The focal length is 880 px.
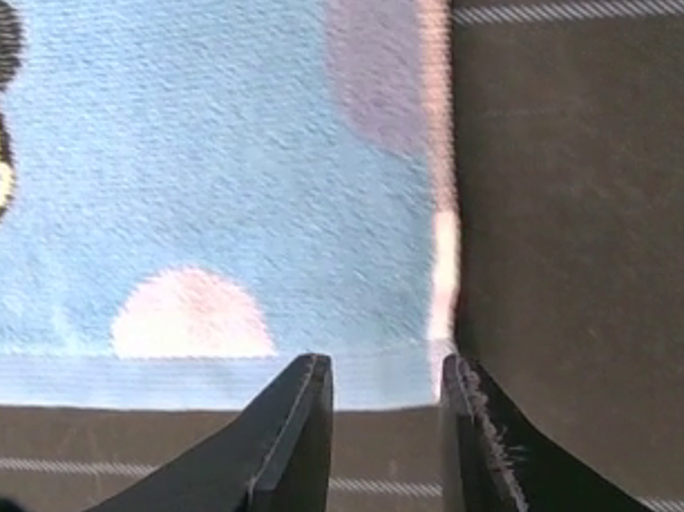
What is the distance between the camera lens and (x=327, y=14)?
0.19 meters

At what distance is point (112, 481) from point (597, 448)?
0.411 feet

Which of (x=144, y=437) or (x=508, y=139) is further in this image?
(x=144, y=437)

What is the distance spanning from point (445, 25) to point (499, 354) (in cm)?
7.3

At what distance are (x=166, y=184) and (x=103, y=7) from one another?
42mm

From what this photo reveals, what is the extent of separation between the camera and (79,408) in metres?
0.23

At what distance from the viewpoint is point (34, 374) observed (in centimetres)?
23.3

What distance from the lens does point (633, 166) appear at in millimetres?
180

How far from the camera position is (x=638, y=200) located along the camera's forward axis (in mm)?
181

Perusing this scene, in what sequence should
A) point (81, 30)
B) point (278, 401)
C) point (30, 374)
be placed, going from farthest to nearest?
point (30, 374) > point (81, 30) > point (278, 401)

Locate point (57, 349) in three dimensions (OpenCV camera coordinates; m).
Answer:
(-0.073, 0.024, 0.229)

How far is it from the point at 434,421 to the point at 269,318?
1.81 inches

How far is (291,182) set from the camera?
202mm

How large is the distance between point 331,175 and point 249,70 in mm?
30

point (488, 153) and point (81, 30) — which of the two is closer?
point (488, 153)

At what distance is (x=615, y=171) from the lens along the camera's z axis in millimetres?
181

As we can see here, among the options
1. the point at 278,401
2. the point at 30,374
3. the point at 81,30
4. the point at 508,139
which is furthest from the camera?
the point at 30,374

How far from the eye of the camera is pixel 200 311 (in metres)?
0.21

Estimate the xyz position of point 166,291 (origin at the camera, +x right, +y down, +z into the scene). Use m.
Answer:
(-0.042, 0.009, 0.216)

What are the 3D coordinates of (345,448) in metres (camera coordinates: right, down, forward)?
(0.001, 0.047, 0.211)

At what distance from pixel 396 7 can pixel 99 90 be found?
0.242 feet

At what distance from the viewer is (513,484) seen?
9.0 cm

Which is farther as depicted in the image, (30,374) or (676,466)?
(30,374)
